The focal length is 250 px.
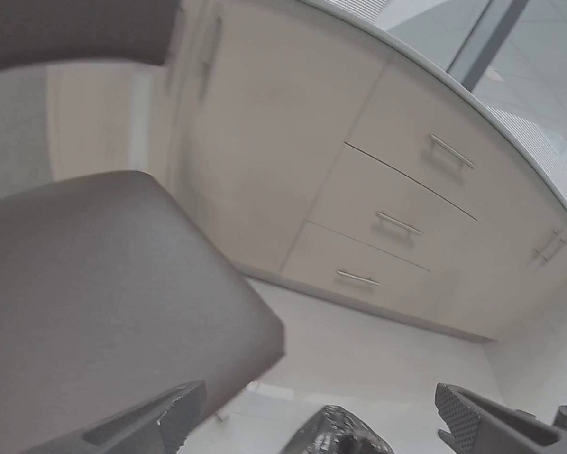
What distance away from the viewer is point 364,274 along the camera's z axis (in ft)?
2.416

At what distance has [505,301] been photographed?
732 millimetres

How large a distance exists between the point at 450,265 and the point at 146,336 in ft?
2.694

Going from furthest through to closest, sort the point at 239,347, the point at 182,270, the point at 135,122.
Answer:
the point at 135,122, the point at 182,270, the point at 239,347

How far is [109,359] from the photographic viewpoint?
0.151 meters

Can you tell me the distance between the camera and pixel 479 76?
2.305ft

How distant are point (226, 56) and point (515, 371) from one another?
5.394 feet

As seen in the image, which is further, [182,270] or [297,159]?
[297,159]

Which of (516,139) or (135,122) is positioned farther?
(516,139)

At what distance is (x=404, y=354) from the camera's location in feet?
2.633

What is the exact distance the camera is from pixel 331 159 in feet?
1.816

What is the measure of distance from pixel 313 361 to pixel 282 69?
0.767m

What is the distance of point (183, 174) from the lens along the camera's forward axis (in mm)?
613

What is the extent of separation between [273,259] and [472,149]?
0.618 meters

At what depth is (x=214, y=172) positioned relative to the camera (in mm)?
605

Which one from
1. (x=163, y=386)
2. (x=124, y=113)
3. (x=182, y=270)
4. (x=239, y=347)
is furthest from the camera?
(x=124, y=113)

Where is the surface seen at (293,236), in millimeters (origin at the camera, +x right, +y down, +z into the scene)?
(27, 26, 687)

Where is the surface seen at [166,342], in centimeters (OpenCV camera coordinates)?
(-9.9, 9.0, 17.9)

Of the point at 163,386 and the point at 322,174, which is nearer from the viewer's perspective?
the point at 163,386

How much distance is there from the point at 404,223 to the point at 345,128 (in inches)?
11.25

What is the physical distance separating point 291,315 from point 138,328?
0.677m

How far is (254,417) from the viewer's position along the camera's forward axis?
0.497 m

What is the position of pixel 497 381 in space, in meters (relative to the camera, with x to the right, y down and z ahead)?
(1.093, 0.763, 0.803)
